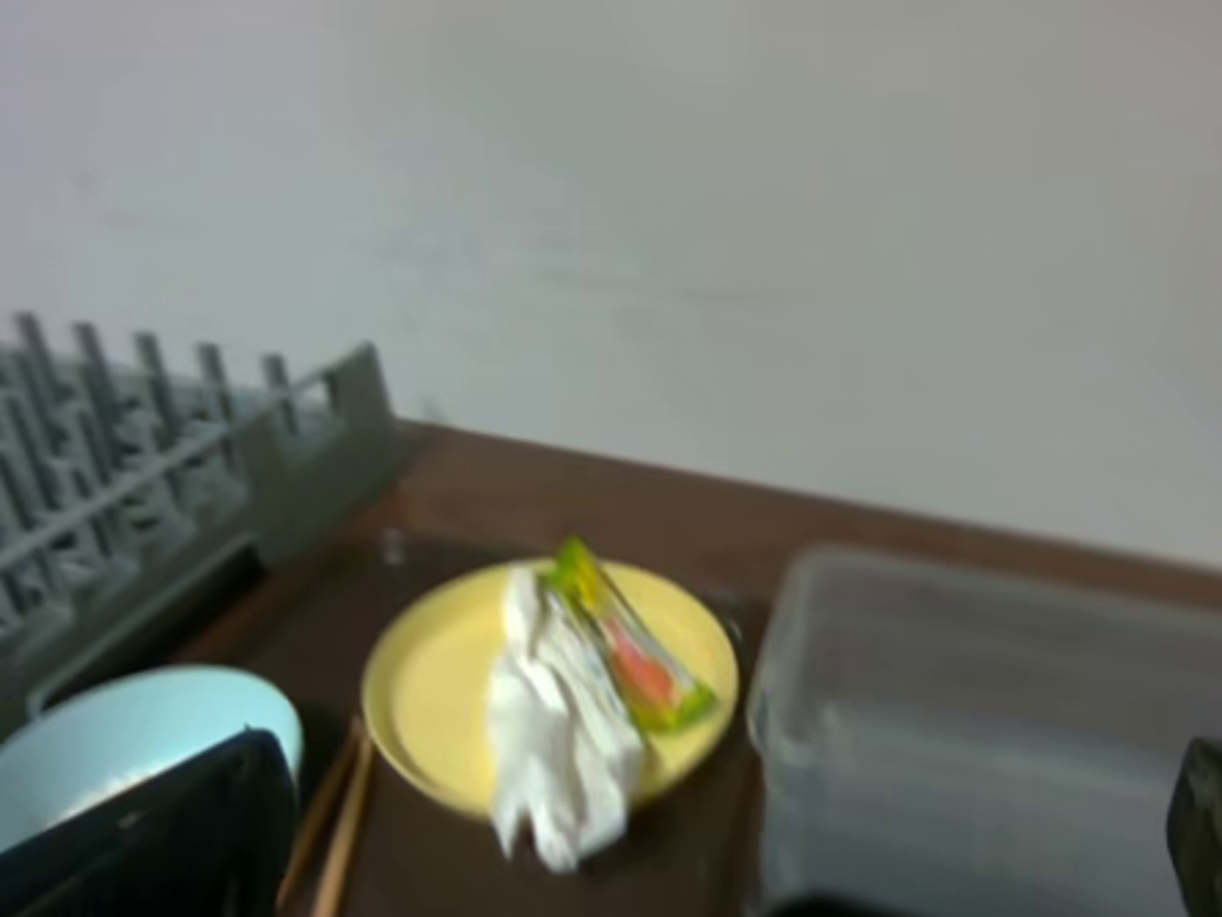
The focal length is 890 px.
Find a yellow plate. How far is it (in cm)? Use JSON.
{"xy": [427, 682], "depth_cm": 46.1}
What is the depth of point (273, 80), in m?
0.620
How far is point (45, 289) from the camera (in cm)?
75.9
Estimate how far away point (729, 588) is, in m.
0.556
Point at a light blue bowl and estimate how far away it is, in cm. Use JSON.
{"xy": [163, 712], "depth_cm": 39.8}
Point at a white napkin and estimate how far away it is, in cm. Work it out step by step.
Location: (567, 739)
Endpoints: (487, 725), (627, 716)
Size in the image = sqrt((627 - 487)**2 + (725 - 716)**2) = 140 px
Physical size ~ 6.6 cm
Depth = focal length * physical size / size in the image = 890 * 6.6 / 140 = 42.0 cm
